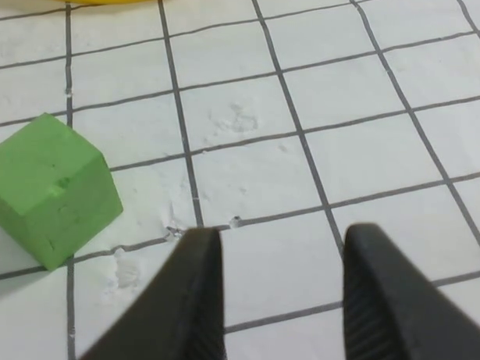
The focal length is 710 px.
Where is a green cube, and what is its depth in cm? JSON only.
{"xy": [45, 189], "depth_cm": 22.5}
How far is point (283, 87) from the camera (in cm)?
30.5
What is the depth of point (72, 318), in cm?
23.2
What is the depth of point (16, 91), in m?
0.316
